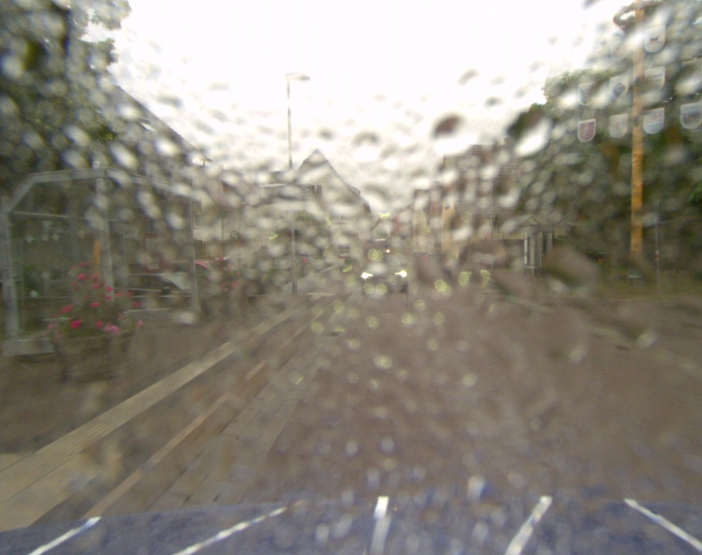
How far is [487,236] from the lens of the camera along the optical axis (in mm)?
36459

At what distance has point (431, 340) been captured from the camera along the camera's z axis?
27.8ft

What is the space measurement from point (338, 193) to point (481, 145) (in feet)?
42.1

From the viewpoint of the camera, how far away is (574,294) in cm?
1541

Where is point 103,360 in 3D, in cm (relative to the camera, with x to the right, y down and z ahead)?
(-255, 85, 526)

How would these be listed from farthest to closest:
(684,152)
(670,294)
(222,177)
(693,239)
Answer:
1. (222,177)
2. (693,239)
3. (684,152)
4. (670,294)

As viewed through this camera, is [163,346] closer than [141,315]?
Yes

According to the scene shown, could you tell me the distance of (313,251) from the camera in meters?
24.7

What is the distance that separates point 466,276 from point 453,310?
13.8 m

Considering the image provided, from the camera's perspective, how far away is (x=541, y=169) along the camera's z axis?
20.4 meters

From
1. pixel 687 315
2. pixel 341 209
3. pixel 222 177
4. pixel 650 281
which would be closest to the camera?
pixel 687 315

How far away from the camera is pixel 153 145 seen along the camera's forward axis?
25.4m

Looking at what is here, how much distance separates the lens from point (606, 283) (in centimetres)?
1781

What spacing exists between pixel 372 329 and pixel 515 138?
114 ft

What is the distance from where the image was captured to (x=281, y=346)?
25.4ft

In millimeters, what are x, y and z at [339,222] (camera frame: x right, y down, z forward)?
(-759, -4557, 39789)

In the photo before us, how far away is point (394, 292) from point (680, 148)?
65.6 feet

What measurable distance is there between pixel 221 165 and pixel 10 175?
46126mm

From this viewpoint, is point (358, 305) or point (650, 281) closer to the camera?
point (358, 305)

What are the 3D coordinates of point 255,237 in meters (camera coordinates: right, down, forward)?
(-7.68, -3.35, 40.35)

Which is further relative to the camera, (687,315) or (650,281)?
(650,281)

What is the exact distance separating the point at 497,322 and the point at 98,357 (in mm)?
7496

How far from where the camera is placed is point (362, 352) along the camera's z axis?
7.96m
